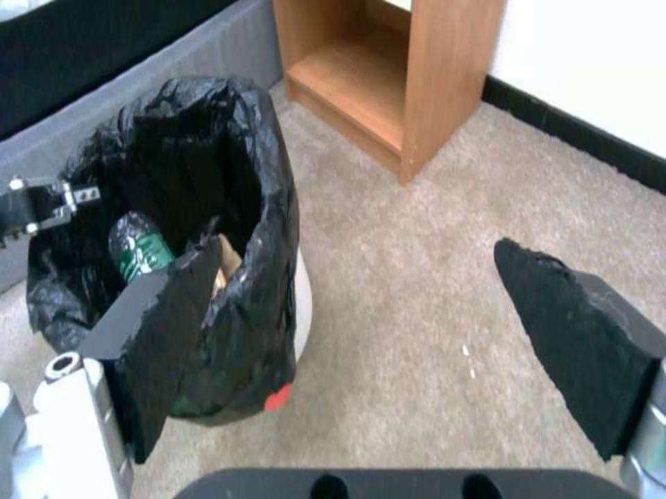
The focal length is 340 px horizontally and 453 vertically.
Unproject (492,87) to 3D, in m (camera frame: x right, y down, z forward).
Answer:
(0.393, -0.304, 0.829)

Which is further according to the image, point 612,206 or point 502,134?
point 502,134

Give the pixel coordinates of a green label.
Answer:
(138, 254)

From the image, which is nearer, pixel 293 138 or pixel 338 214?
pixel 338 214

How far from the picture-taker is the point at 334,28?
92.4cm

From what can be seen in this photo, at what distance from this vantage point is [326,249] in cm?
66.9

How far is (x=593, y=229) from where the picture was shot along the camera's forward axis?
642mm

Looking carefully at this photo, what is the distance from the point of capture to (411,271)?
2.061 ft

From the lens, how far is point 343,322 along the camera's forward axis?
23.16 inches

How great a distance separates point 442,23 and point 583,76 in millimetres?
341

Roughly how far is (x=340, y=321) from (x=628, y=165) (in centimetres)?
64.7

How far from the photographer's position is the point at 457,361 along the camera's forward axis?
538 mm

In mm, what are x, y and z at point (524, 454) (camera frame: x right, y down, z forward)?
(265, 212, 467)

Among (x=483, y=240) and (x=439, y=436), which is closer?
(x=439, y=436)

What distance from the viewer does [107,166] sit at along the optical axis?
39.7cm

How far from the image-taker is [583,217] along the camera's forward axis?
0.657 m

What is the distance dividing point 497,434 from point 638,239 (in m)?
0.419

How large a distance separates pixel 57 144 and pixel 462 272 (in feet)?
2.521
